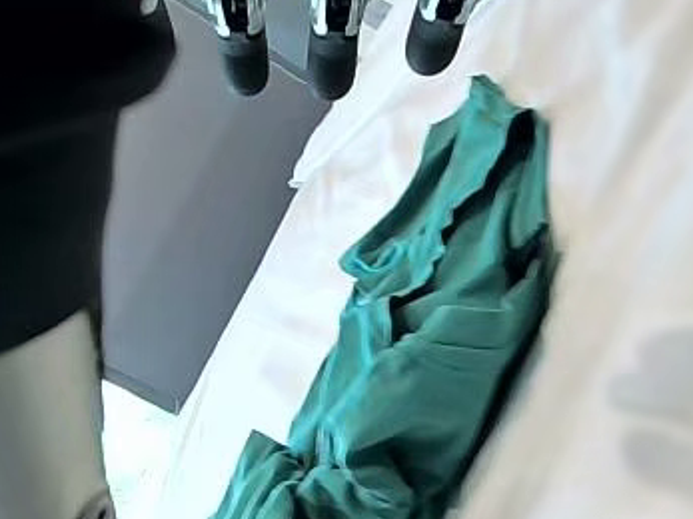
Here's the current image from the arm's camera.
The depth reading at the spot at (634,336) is 0.219 metres.
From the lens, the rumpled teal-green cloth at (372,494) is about 0.253 metres away.
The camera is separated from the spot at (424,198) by 0.436 metres.
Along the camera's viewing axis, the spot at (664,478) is 0.185 metres out.
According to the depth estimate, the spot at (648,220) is 0.241 metres from the camera.
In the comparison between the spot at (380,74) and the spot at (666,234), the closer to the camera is the spot at (666,234).
